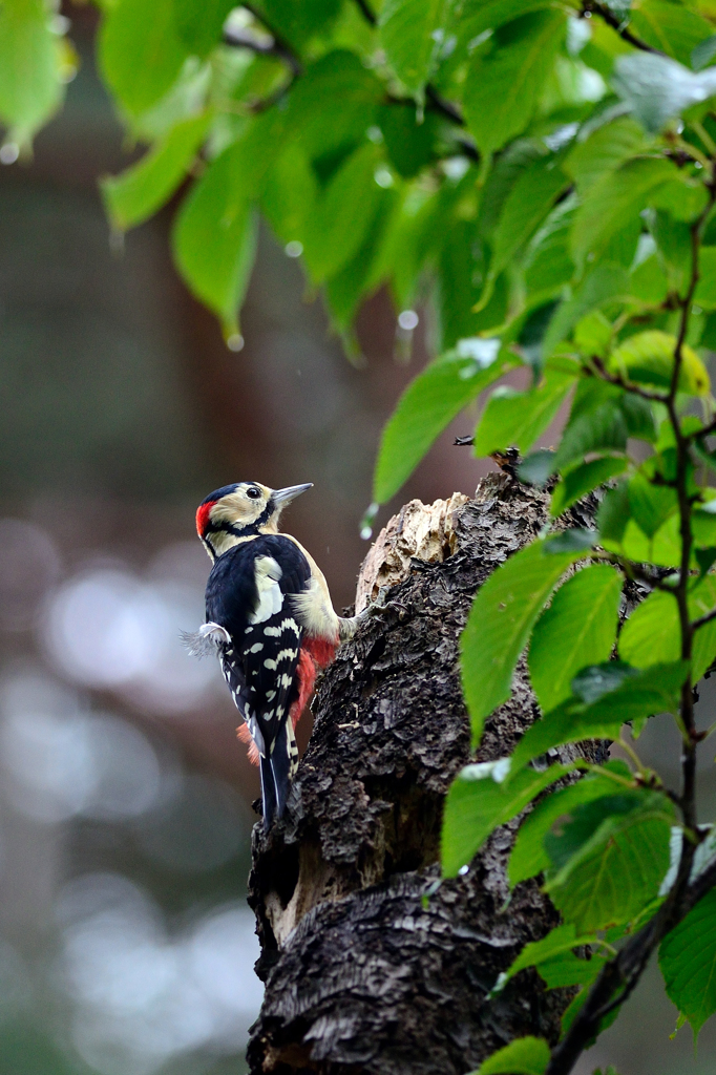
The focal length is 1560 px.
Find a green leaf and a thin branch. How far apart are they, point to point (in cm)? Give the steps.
Green leaf: pixel (505, 625), depth ≈ 90.5 cm
Thin branch: pixel (625, 383), depth ≈ 86.4 cm
Difference in the image plane ≈ 15.0 cm
Depth difference = 90.5 - 86.4 = 4.1 cm
Straight-line distance = √(difference in the image plane² + depth difference²) = √(15.0² + 4.1²) = 15.6 cm
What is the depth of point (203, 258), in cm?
125.6
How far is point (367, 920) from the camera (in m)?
1.055
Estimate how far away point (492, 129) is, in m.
1.088
